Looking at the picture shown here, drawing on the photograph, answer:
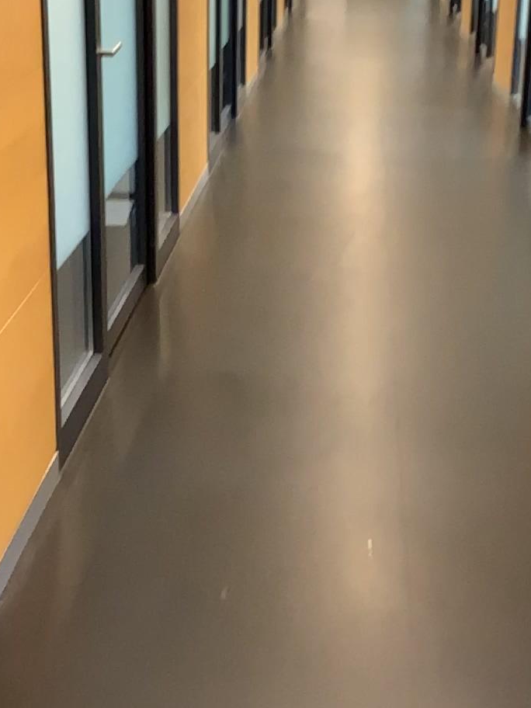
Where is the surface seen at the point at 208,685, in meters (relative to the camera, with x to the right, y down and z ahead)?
(-0.11, 0.64, 2.52)

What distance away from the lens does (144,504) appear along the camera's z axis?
10.5 feet

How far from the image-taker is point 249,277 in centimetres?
467

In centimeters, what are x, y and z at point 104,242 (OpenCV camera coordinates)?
(-50, -34, 384)

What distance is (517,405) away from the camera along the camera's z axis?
374 centimetres

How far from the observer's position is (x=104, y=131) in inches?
146

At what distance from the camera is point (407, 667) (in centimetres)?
258

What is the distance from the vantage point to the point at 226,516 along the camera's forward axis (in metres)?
3.14

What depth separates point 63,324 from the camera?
357 centimetres

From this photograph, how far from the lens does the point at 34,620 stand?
2.72 metres

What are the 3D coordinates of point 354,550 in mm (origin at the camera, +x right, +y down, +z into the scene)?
(212, 462, 2996)

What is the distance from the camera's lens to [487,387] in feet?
12.6
